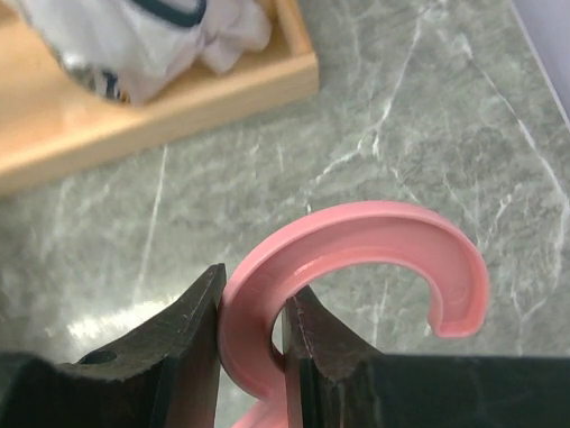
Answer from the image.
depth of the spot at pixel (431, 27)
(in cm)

47.4 centimeters.

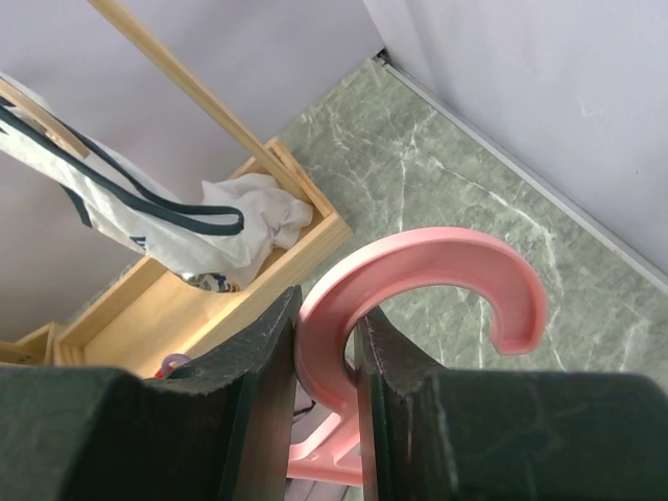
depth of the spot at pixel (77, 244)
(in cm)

77.5 centimeters.

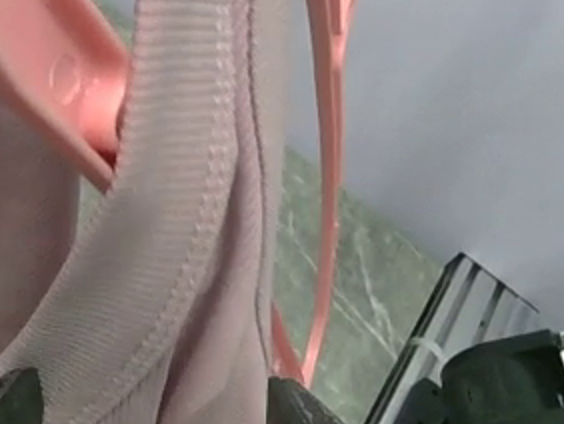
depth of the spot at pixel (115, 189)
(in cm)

11.7 centimeters.

